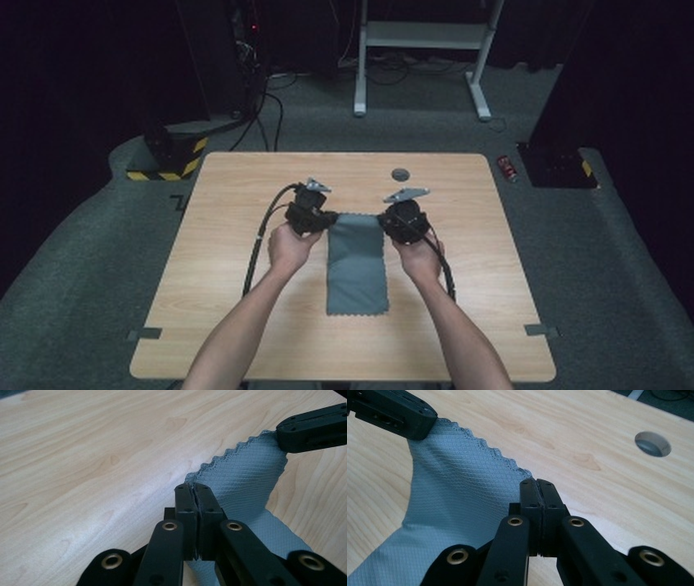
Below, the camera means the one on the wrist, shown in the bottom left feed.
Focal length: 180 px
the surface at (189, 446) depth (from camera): 24.5 cm
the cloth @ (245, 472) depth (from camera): 13.0 cm
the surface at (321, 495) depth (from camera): 23.1 cm
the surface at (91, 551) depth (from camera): 17.7 cm
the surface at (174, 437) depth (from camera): 25.0 cm
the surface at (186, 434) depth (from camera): 25.5 cm
